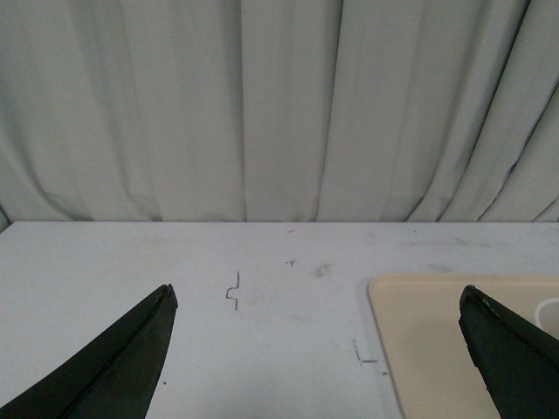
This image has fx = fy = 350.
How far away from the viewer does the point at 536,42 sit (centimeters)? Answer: 42.1
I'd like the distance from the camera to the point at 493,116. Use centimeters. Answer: 47.8
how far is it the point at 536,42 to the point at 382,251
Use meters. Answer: 0.331
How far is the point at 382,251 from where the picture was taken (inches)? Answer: 21.3
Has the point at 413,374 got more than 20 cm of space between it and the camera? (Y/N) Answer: Y.
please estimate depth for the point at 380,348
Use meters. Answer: 0.386
